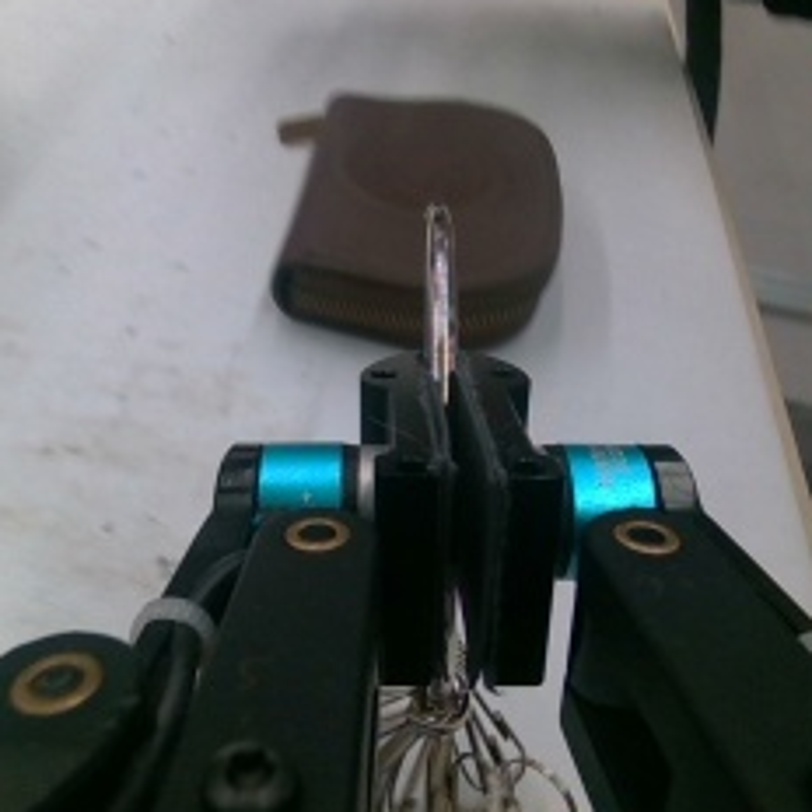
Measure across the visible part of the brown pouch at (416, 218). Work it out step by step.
Actual size ≈ 8.1 cm
Edges: (307, 190), (558, 255)
Apparent size = √((558 - 307)² + (255 - 190)²) = 259 px
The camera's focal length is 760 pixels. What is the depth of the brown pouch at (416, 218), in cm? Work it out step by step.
Distance = focal length × actual size / apparent size = 760 × 8.1 / 259 = 23.8 cm
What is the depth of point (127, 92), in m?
0.319
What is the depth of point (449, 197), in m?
0.241
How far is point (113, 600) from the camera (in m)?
0.180
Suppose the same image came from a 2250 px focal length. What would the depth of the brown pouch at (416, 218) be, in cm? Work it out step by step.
Distance = focal length × actual size / apparent size = 2250 × 8.1 / 259 = 70.4 cm
